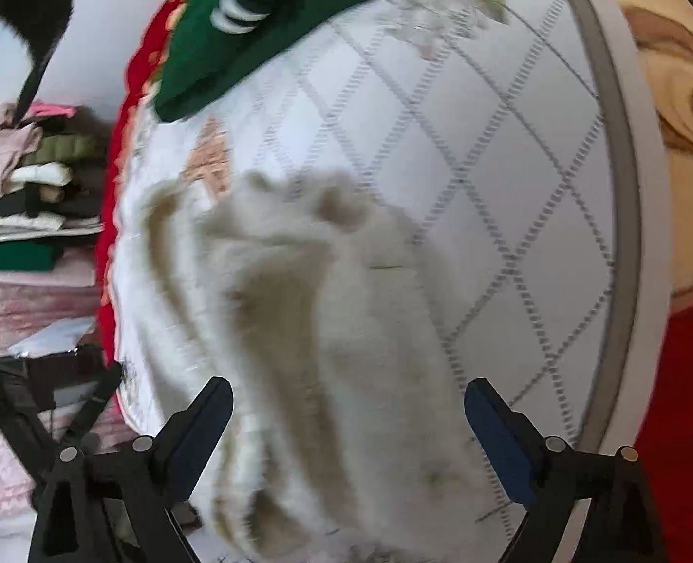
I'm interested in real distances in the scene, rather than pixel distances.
How far is it from pixel (190,457) over to pixel (505,446)? A rough figure will do.
Answer:
87mm
How much distance separates the camera from pixel (507,478)? A rough figure will do.
Answer:
61mm
Judge whether pixel (143,465) lies more than 20mm away from the camera.
Answer:
Yes
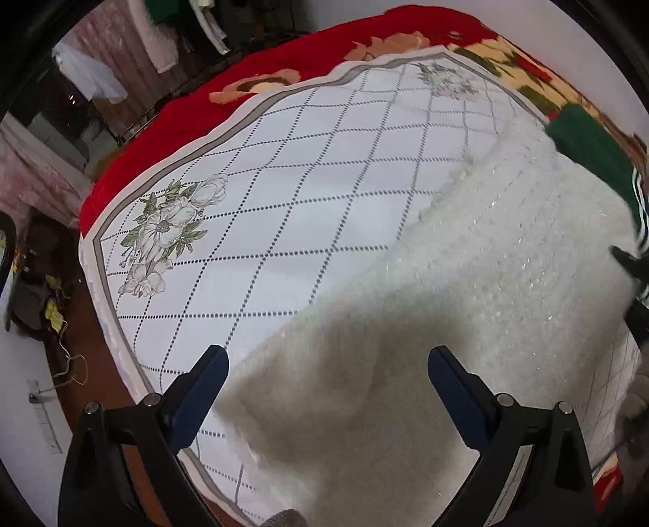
How far is it from pixel (329,95) over to pixel (289,103)? A rough figure will do.
Answer:
62mm
How much distance separates the camera from pixel (289,103)? A rough figure will do.
Answer:
312mm
Judge whether pixel (273,108) lies more than 500mm away from the camera.
Answer:
No
